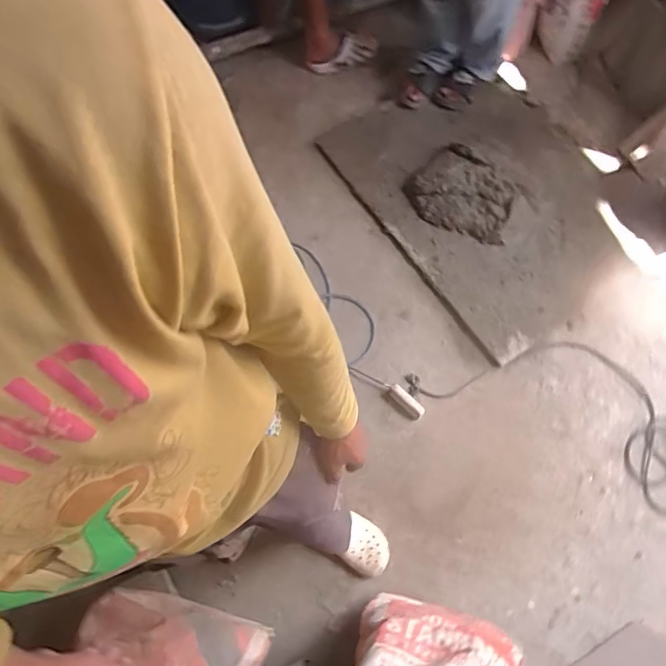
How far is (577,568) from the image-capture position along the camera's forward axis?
1.164 meters

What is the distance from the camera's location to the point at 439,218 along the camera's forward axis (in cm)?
156.0

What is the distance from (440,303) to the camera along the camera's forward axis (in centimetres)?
149.7

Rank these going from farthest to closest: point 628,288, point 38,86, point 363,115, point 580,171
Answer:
1. point 363,115
2. point 580,171
3. point 628,288
4. point 38,86

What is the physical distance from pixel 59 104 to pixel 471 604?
130.1 cm

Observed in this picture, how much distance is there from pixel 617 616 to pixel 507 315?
32.93 inches

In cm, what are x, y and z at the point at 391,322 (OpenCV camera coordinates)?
(17.8, -2.4, 148.1)

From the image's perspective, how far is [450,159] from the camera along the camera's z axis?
5.162 feet

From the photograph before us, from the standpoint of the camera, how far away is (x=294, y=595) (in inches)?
48.80

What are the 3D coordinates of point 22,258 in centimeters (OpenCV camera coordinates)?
(-9.4, -2.1, 18.0)

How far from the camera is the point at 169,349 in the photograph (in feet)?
0.753

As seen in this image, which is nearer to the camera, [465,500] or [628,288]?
[465,500]

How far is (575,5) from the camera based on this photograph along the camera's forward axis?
1.644m

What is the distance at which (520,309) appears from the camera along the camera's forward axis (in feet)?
4.703

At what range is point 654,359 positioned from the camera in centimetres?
135.4

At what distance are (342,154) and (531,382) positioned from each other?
92.7cm

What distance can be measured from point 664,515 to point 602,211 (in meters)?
0.919

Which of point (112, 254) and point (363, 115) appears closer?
point (112, 254)

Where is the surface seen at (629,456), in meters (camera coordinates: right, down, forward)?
(0.797, 0.328, 1.252)

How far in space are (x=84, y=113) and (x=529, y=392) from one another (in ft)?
4.429

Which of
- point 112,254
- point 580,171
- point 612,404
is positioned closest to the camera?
point 112,254

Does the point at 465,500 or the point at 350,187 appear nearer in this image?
the point at 465,500

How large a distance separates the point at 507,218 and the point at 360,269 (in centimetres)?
45.7
